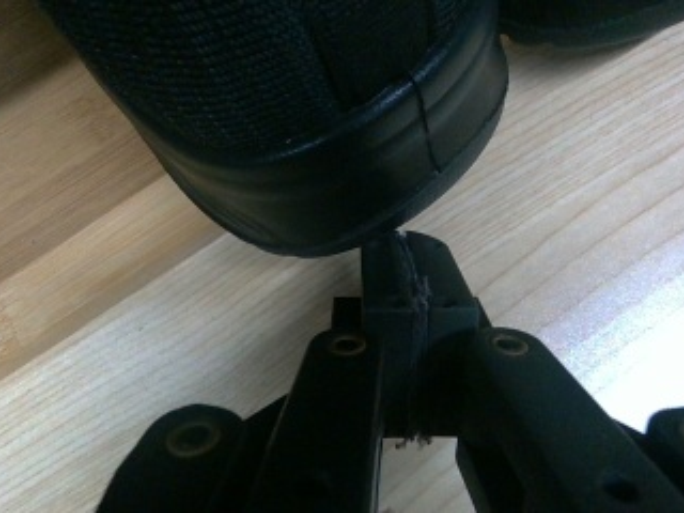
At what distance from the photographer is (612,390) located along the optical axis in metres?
0.110

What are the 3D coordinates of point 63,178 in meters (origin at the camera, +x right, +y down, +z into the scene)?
(-0.083, -0.023, 0.141)

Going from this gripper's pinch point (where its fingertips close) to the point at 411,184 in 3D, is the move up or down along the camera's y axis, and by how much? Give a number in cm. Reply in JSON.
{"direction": "up", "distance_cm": 2.2}

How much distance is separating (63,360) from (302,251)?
3.31 inches

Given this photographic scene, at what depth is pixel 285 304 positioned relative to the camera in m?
0.127

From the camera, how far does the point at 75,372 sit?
0.133 m

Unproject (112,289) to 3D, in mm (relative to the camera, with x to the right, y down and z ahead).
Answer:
(-62, 9, 127)

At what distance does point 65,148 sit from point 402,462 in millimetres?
133

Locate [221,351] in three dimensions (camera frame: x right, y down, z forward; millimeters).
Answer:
(-33, 26, 127)

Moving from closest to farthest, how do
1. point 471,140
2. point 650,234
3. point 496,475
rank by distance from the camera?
point 496,475
point 471,140
point 650,234

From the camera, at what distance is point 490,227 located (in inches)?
4.84

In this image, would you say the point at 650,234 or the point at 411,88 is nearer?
the point at 411,88

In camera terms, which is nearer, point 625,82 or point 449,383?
point 449,383

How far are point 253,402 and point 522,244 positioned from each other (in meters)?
0.082

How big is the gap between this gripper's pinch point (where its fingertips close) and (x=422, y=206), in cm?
2.5

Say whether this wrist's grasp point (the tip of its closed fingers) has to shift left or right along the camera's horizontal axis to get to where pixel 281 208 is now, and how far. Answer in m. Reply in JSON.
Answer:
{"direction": "left", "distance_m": 0.025}

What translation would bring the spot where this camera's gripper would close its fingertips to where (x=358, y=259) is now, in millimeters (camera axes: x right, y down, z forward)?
(-9, -7, 14)

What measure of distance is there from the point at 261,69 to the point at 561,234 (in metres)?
0.089

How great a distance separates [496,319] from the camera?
118 mm

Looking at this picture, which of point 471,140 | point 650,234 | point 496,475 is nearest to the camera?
point 496,475

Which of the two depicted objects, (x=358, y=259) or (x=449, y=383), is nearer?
(x=449, y=383)

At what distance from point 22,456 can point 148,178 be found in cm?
8.5

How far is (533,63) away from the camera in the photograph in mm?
131

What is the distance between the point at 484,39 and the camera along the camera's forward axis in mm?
83

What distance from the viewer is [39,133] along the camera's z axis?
0.146m

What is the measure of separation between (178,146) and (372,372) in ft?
0.168

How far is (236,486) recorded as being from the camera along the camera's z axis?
53mm
